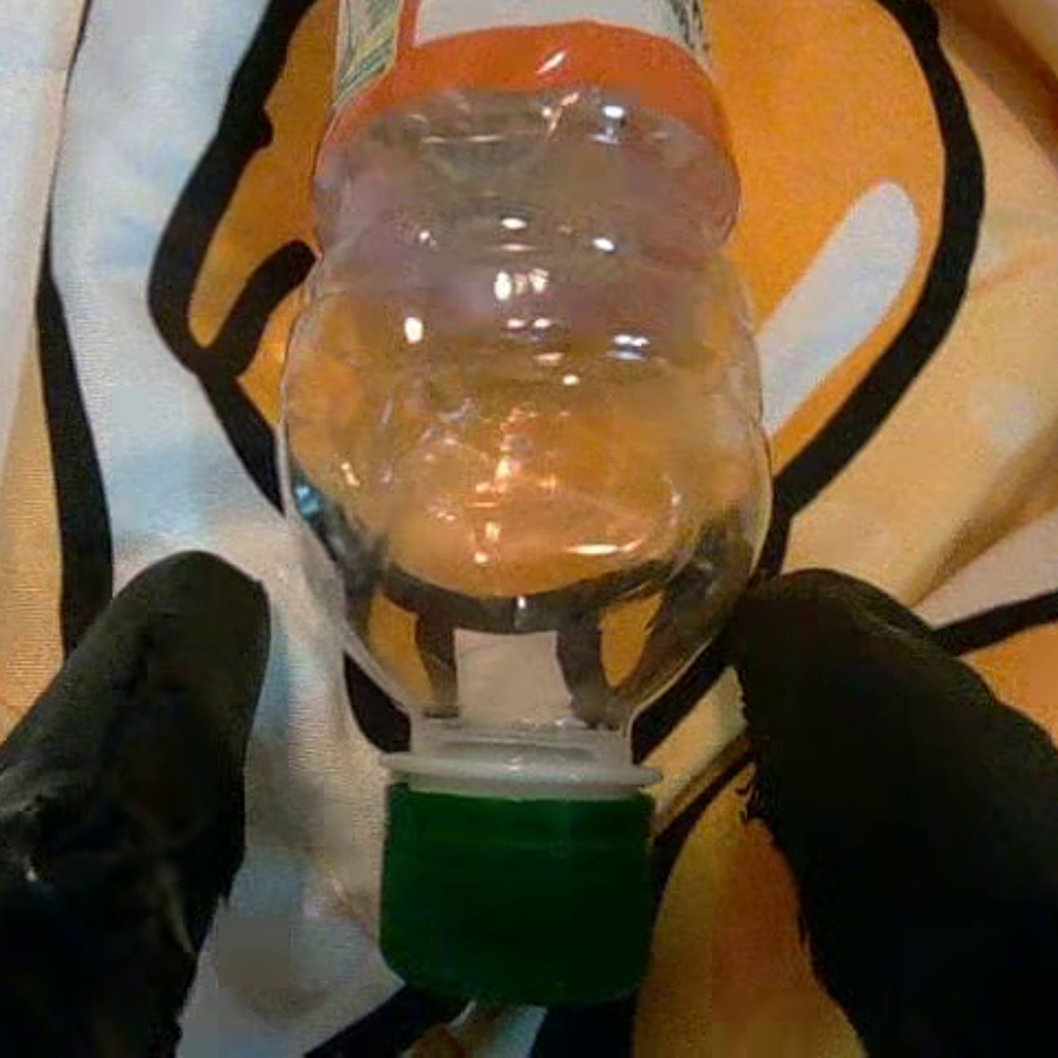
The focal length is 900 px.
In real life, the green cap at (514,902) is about 27 millimeters long.
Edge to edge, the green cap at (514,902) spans 18 millimeters.
